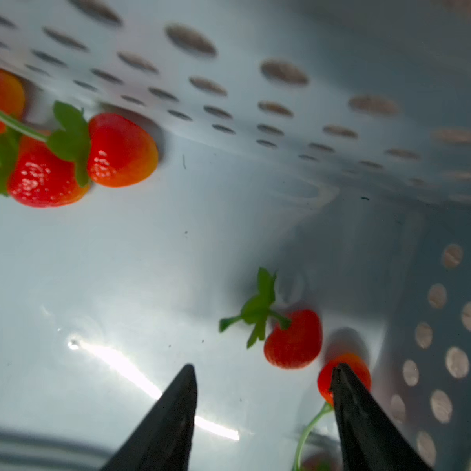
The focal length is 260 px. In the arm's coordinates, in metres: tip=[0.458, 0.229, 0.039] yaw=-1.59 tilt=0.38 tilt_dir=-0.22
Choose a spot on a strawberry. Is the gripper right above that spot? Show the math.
Strawberry: at (293, 345)
Going straight down, the gripper lands at: (267, 349)
Gap right in the picture ≈ 0.012 m
Gap up in the picture ≈ 0.002 m
Picture right, in the arm's axes = (cos(yaw), sin(yaw)) = (cos(-1.59), sin(-1.59)) = (-0.019, -1.000)
Picture up, in the arm's axes = (-sin(yaw), cos(yaw)) = (1.000, -0.019)
Move = gap right × picture right + gap up × picture up = 0.012 × (-0.019, -1.000) + 0.002 × (1.000, -0.019) = (0.002, -0.012) m
Target = tip + move = (0.458, 0.229) + (0.002, -0.012) = (0.460, 0.217) m
Distance to move = √(0.002² + (-0.012)²) = 0.012 m
Lined up (within 0.02 m)? 0.012 < 0.02, so yes
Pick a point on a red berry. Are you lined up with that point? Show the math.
Red berry: at (42, 185)
Going straight down, the gripper lands at: (267, 349)
Gap right in the picture ≈ -0.080 m
Gap up in the picture ≈ 0.065 m
Picture right, in the arm's axes = (cos(yaw), sin(yaw)) = (cos(-1.59), sin(-1.59)) = (-0.019, -1.000)
Picture up, in the arm's axes = (-sin(yaw), cos(yaw)) = (1.000, -0.019)
Move = gap right × picture right + gap up × picture up = -0.080 × (-0.019, -1.000) + 0.065 × (1.000, -0.019) = (0.067, 0.079) m
Target = tip + move = (0.458, 0.229) + (0.067, 0.079) = (0.525, 0.308) m
Distance to move = √(0.067² + 0.079²) = 0.104 m
Lined up (within 0.02 m)? 0.104 ≥ 0.02, so no
